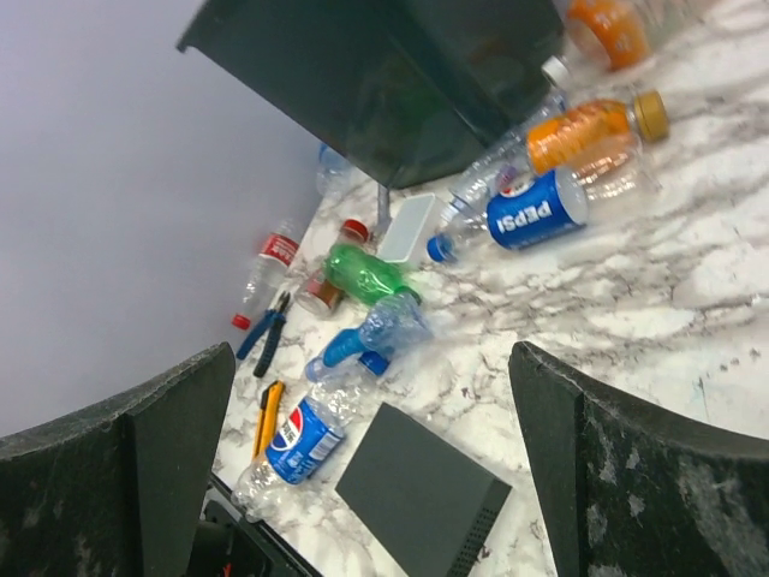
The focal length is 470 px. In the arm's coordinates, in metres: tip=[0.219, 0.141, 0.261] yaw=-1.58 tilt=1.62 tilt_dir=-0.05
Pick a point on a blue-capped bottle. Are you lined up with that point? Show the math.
Blue-capped bottle: at (580, 192)
Where the gripper would land, going straight down: (664, 533)
Gap right in the picture ~ 0.048 m, ignoring height (the point only appears left of the landing spot because of the viewpoint)
Gap up in the picture ~ 0.262 m
Picture right, in the arm's axes = (cos(yaw), sin(yaw)) = (cos(-1.58), sin(-1.58)) = (-0.009, -1.000)
Picture up, in the arm's axes = (-sin(yaw), cos(yaw)) = (1.000, -0.009)
Move = gap right * picture right + gap up * picture up = 0.048 * (-0.009, -1.000) + 0.262 * (1.000, -0.009) = (0.262, -0.050) m
Goal = tip + move = (0.219, 0.141) + (0.262, -0.050) = (0.481, 0.091) m
Distance to move = sqrt(0.262**2 + (-0.050)**2) = 0.267 m
Lined up (within 0.02 m)? 0.267 >= 0.02, so no
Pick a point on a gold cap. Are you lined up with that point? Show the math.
Gold cap: at (647, 105)
Where the gripper would land, going straight down: (664, 533)
Gap right in the picture ~ 0.127 m, ignoring height (the point only appears left of the landing spot because of the viewpoint)
Gap up in the picture ~ 0.299 m
Picture right, in the arm's axes = (cos(yaw), sin(yaw)) = (cos(-1.58), sin(-1.58)) = (-0.009, -1.000)
Picture up, in the arm's axes = (-sin(yaw), cos(yaw)) = (1.000, -0.009)
Move = gap right * picture right + gap up * picture up = 0.127 * (-0.009, -1.000) + 0.299 * (1.000, -0.009) = (0.298, -0.130) m
Goal = tip + move = (0.219, 0.141) + (0.298, -0.130) = (0.517, 0.011) m
Distance to move = sqrt(0.298**2 + (-0.130)**2) = 0.325 m
Lined up (within 0.02 m)? 0.325 >= 0.02, so no
